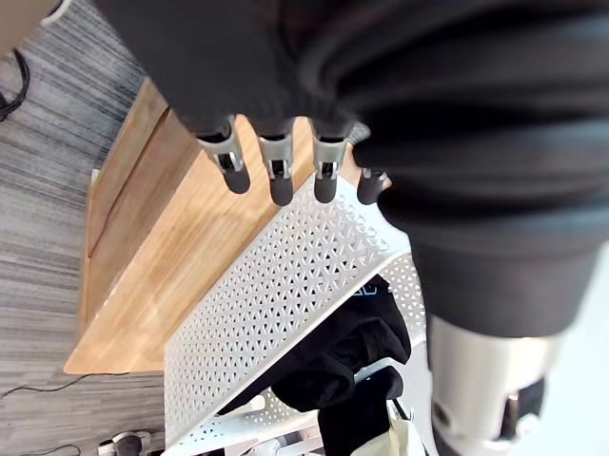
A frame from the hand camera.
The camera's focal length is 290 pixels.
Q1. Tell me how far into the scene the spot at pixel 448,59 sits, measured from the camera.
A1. ~48 mm

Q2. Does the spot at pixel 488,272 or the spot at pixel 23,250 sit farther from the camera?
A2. the spot at pixel 23,250

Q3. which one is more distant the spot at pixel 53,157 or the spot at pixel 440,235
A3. the spot at pixel 53,157

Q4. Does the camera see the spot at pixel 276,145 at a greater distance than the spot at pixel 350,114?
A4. yes

